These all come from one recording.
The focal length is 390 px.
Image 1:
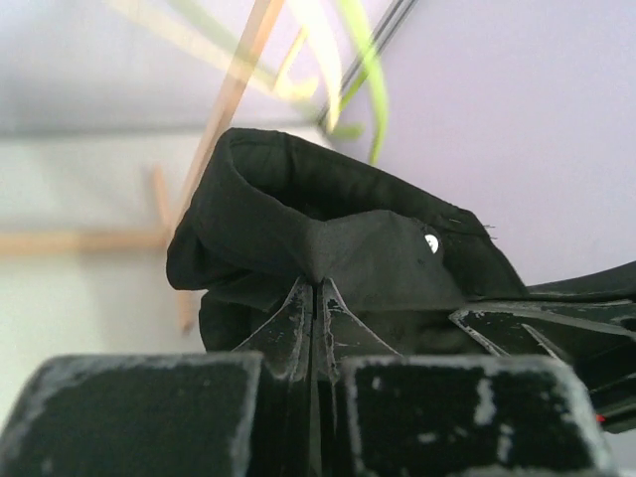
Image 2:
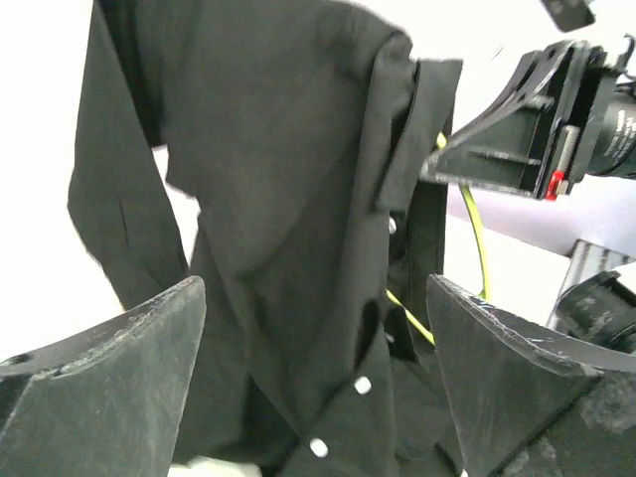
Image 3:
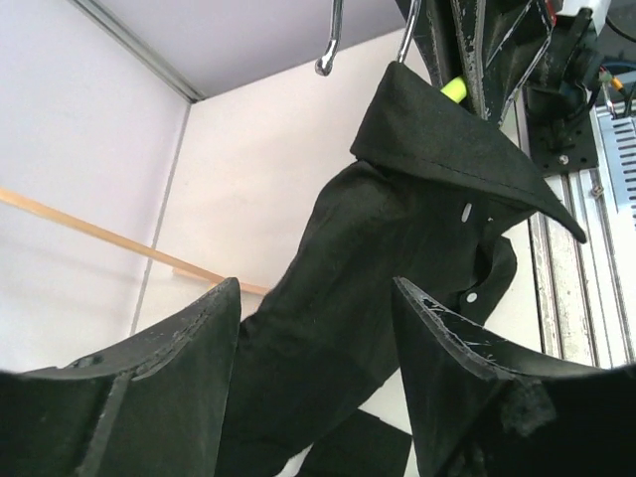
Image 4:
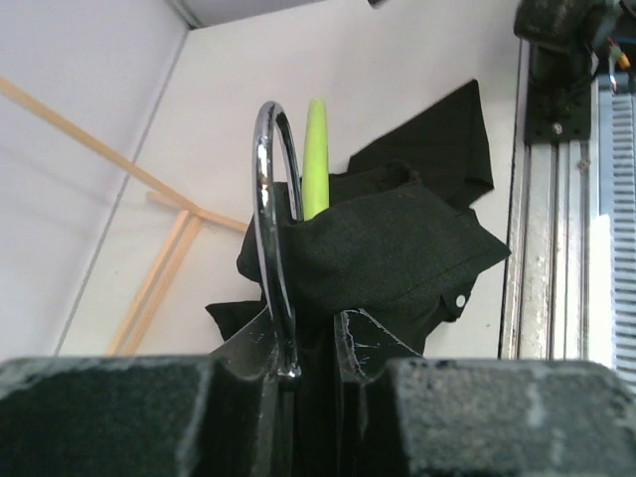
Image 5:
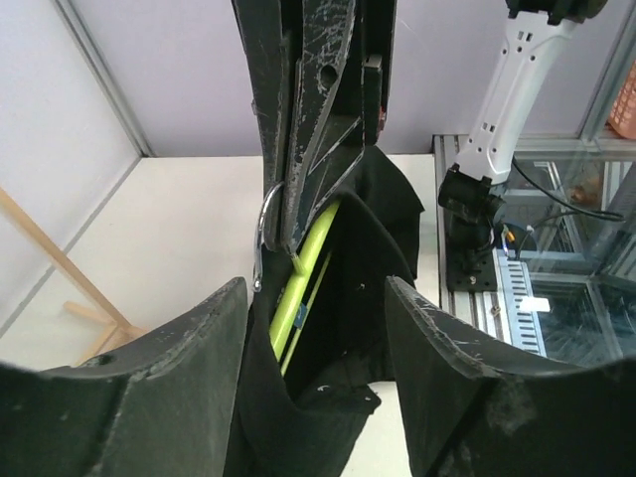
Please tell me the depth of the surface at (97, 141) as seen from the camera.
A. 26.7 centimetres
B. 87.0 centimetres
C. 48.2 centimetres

B.

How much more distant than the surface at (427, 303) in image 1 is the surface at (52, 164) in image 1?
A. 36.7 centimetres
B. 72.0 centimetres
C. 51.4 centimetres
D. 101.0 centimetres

A.

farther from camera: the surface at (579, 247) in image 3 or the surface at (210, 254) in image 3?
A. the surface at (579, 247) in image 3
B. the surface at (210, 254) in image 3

B.

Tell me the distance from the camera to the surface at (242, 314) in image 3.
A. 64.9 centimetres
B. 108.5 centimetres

A.

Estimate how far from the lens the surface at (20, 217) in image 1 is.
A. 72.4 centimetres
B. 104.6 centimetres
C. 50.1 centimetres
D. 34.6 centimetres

C.

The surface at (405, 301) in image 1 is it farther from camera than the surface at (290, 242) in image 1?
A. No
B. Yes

B.

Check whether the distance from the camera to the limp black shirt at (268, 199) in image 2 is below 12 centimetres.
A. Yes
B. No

B.

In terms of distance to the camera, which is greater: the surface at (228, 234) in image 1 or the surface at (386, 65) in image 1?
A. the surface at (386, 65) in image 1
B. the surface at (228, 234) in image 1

A.

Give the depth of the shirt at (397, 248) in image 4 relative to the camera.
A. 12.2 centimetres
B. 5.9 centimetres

A.

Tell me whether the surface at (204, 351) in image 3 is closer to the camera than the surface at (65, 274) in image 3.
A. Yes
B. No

A.

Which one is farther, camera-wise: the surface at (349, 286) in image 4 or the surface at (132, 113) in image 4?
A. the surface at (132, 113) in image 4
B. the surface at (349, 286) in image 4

A.

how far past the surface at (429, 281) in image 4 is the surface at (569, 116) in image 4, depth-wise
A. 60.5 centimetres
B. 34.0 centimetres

B.

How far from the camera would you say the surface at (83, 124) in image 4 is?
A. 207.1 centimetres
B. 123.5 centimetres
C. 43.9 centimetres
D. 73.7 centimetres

D.

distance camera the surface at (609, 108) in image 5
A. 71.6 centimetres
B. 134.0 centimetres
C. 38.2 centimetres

A.

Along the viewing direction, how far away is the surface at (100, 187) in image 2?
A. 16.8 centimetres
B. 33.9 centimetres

B.

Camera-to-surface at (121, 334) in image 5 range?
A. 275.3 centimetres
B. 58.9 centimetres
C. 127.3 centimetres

B.

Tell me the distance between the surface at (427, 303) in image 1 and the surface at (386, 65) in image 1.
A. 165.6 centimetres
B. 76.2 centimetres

B.

